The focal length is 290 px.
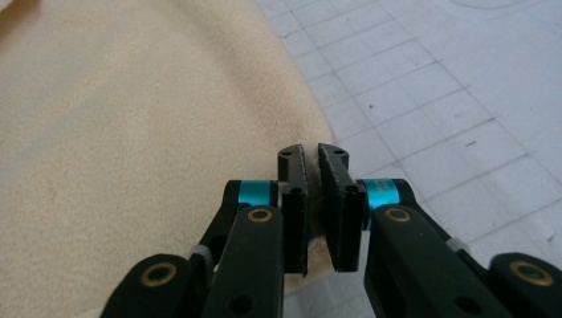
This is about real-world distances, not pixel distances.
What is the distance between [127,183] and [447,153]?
13.6cm

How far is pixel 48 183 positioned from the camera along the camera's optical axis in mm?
131

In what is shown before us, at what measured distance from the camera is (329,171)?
0.293 feet

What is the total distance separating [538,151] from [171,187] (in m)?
0.15

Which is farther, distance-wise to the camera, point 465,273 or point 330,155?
point 330,155

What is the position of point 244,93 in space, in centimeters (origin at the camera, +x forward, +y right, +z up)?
(14.2, -1.8, 3.2)

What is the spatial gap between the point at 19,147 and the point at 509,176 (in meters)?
0.23

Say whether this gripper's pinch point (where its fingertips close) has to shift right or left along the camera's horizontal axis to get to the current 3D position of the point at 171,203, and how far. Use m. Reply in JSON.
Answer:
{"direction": "left", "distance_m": 0.051}

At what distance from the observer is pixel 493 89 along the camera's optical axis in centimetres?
13.0

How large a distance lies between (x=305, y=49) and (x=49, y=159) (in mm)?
142

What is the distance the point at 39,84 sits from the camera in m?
0.17

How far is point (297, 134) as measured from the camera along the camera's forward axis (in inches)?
4.71

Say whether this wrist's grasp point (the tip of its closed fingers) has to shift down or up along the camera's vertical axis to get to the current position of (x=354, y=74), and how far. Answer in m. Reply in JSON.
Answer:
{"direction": "up", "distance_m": 0.049}

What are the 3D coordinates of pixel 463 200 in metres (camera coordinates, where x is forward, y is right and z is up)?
(0.108, 0.069, -0.016)

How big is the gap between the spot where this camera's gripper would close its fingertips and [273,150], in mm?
17

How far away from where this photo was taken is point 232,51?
15.8 cm

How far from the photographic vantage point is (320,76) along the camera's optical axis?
0.488 ft

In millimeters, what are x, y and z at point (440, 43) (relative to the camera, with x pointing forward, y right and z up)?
(148, 83, 60)

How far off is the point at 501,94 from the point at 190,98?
5.82 inches

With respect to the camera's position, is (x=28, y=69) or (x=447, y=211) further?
(x=28, y=69)

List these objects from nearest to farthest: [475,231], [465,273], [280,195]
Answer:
[465,273], [280,195], [475,231]

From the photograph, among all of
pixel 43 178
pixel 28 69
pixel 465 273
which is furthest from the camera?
pixel 28 69

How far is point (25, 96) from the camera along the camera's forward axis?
0.17m

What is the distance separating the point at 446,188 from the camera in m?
0.11

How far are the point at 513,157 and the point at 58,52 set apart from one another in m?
0.26

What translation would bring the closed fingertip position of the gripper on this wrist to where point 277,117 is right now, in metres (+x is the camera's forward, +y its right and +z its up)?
(0.015, -0.010, 0.025)

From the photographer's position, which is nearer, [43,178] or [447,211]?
[447,211]
